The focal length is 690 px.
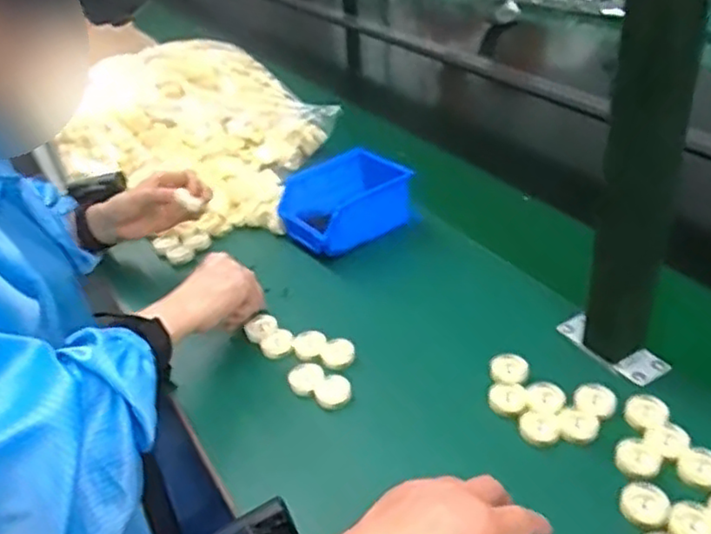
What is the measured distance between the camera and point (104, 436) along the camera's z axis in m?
0.542

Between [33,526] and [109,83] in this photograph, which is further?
[109,83]

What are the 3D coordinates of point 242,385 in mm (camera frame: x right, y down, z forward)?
(-110, 116, 668)

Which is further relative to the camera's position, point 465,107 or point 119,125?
point 465,107

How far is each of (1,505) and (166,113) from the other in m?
0.696

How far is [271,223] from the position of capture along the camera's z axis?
86.7 centimetres

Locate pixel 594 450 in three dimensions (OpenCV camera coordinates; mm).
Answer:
(193, 148, 553)

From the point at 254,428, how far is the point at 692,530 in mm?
368

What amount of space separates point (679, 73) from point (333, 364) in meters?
0.384

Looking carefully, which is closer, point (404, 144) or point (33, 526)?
point (33, 526)

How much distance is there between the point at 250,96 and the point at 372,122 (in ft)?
0.742

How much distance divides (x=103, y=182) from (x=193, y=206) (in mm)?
153

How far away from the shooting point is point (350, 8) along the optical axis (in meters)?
2.769

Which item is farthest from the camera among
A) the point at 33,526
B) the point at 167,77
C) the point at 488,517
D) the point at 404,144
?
the point at 167,77

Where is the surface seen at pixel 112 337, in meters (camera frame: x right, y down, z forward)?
(-0.200, 0.058, 0.565)

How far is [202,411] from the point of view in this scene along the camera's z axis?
65.8cm

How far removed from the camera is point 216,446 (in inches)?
25.05

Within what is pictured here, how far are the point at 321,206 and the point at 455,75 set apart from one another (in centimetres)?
177.2

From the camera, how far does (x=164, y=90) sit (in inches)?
43.42

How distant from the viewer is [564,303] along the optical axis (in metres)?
0.701

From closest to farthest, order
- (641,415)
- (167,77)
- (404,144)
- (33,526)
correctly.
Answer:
(33,526) < (641,415) < (404,144) < (167,77)

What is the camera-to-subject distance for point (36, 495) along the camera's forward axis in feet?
1.627

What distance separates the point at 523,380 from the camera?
0.620 meters
